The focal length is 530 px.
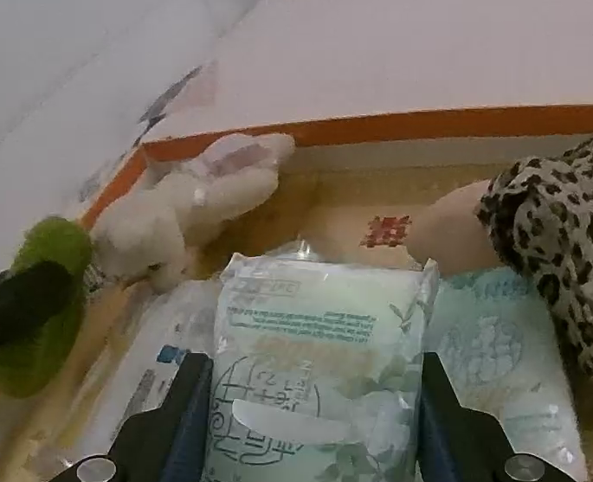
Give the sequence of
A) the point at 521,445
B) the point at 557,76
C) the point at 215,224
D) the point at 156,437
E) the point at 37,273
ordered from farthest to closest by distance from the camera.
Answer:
the point at 557,76, the point at 215,224, the point at 37,273, the point at 521,445, the point at 156,437

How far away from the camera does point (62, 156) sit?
1.288ft

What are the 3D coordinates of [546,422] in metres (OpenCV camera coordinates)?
(0.063, 0.046, 0.119)

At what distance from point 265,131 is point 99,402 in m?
0.157

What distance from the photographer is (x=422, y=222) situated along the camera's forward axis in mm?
192

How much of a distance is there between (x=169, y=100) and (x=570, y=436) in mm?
409

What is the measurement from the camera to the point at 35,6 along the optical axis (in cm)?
35.8

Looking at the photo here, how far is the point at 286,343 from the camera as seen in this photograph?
112 millimetres

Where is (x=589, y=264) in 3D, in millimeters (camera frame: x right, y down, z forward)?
(75, 6, 122)

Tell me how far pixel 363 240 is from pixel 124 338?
112 mm

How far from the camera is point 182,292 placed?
220 millimetres

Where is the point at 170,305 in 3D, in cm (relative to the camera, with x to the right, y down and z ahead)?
(-5.2, 2.7, 21.6)

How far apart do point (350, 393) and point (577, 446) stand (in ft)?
0.209

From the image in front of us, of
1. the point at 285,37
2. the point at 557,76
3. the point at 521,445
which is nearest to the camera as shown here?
the point at 521,445

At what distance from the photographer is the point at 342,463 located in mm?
98

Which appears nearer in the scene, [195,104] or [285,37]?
[195,104]

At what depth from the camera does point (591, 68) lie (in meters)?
0.285

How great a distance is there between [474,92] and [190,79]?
26.8cm

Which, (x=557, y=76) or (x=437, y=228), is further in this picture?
(x=557, y=76)

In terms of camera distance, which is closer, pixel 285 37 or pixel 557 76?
pixel 557 76

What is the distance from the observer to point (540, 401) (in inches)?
4.84

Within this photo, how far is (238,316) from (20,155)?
31.4cm

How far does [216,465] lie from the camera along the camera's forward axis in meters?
0.103
